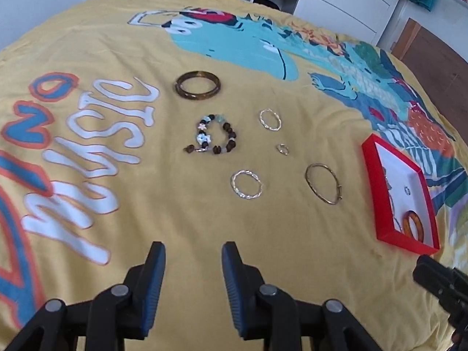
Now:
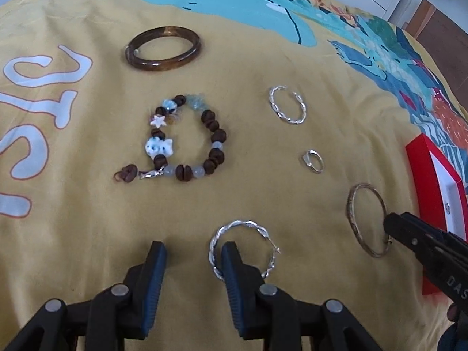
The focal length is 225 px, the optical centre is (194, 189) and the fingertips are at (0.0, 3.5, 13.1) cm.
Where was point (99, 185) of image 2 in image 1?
[175, 154]
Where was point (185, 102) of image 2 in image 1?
[214, 118]
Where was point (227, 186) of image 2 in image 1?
[237, 157]
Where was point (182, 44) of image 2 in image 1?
[208, 83]
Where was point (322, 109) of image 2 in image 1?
[292, 122]
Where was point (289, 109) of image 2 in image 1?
[270, 122]
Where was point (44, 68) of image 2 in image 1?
[127, 90]
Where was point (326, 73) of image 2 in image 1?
[300, 99]
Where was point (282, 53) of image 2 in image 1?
[271, 88]
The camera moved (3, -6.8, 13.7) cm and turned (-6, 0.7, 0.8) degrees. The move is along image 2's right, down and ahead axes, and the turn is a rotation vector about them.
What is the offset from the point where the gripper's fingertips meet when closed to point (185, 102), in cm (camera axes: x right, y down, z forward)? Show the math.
Same point in image 1: (214, 118)
Lens distortion: small
With the camera's turn undone = (214, 118) rotated by (6, -0.7, -0.8) degrees = (211, 91)
Shift in x = 211 - 185 = 26 px
Pixels from centre = 211 - 194 = 17 px
Depth = (focal length * move right - pixels from centre * move ahead) / shift = (225 * 3 - 17 * 13.7) / 26 = (675 - 232.9) / 26 = 442.1 / 26 = 17.0 cm
Right of the camera: about -0.7 cm
Down from the camera: about -6.9 cm
Offset = (right, down, depth) - fingertips = (-0.7, -6.9, 17.0) - (0.0, 3.5, 13.1) = (-0.7, -10.4, 3.9) cm
Is that point where the fingertips would close? no
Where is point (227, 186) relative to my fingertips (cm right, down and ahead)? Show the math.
Same point in image 1: (237, 157)
Lens distortion: small
With the camera's turn undone = (237, 157) rotated by (6, -0.7, -0.8) degrees = (234, 132)
Shift in y = 132 - 186 = -54 px
Pixels from centre = 132 - 189 = -57 px
Depth = (focal length * move down - pixels from centre * move ahead) / shift = (225 * (-6.8) - (-57) * 13.7) / (-54) = (-1530 - (-780.9)) / (-54) = -749.1 / (-54) = 13.9 cm
Right of the camera = (x - centre x) * depth / focal length = (227 - 194) * 13.9 / 225 = 2.0 cm
Down from the camera = (y - centre y) * depth / focal length = (186 - 189) * 13.9 / 225 = -0.2 cm
Offset = (right, down, depth) - fingertips = (2.0, -0.2, 13.9) - (0.0, 3.5, 13.1) = (2.0, -3.7, 0.8) cm
Is that point where the fingertips would close? no
